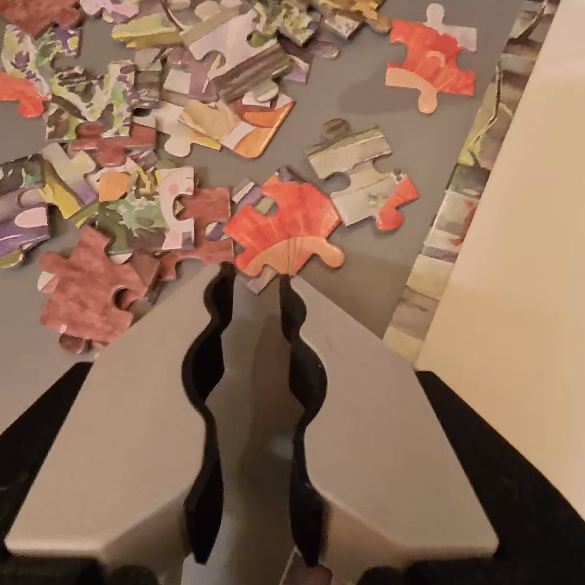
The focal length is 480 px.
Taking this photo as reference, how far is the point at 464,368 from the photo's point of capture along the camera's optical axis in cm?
16.3

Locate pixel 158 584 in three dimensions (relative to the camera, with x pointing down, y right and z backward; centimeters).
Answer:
(3.6, -1.7, -5.6)

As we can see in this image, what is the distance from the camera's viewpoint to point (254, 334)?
0.536 ft

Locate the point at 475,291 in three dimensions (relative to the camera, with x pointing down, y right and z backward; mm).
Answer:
(1, 63, -171)

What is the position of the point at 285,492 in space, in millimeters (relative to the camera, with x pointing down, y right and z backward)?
(64, -3, -148)

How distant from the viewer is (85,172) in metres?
0.175

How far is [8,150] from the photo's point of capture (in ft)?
0.594

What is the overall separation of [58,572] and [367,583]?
0.127 feet

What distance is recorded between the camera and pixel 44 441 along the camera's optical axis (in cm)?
7.5

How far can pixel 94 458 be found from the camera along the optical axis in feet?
0.239

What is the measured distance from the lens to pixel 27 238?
0.166 meters

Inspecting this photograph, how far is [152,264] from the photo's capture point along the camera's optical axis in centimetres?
16.2

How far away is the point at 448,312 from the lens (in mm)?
168
